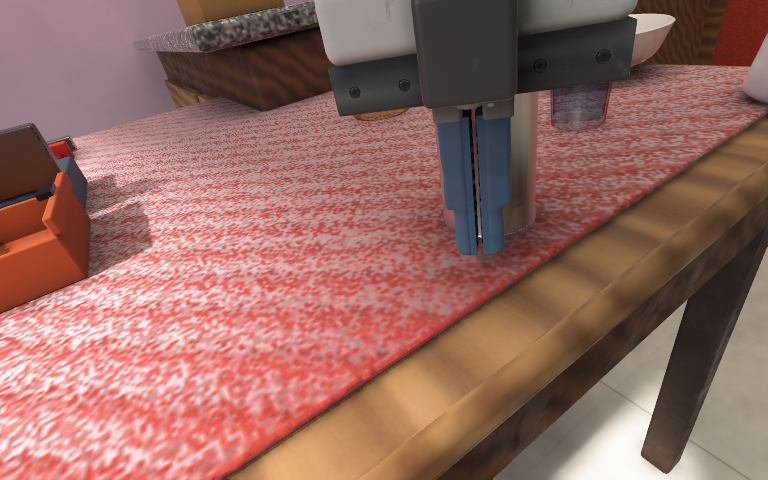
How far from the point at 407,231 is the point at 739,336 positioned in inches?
46.17

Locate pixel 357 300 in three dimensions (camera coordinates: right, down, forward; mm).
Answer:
(-15, 35, 230)

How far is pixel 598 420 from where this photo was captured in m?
0.891

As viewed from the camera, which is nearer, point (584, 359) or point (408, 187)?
point (584, 359)

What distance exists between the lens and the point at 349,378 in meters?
0.184

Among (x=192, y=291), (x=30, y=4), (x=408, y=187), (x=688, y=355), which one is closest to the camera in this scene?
(x=192, y=291)

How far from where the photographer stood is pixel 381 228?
0.295 meters

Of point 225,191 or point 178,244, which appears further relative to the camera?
point 225,191

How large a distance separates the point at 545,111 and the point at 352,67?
14.26 inches

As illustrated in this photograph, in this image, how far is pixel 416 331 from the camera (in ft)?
0.661

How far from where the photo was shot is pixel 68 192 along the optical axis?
0.361 m

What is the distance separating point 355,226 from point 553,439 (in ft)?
2.719

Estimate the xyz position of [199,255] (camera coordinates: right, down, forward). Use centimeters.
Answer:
(-14.5, 1.2, 30.9)

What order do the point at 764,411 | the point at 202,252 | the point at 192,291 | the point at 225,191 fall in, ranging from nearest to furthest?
the point at 192,291, the point at 202,252, the point at 225,191, the point at 764,411

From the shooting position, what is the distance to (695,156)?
0.303 m

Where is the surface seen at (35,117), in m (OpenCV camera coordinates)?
(-1.426, -0.501, 1.615)

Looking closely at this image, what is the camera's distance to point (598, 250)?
0.783 feet

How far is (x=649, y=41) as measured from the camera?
0.461 metres

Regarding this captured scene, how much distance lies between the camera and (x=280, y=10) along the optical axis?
660 millimetres

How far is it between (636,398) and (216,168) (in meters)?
1.013

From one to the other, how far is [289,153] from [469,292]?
34.3 cm

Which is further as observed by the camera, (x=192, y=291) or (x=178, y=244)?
(x=178, y=244)

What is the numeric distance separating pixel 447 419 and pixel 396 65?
147mm
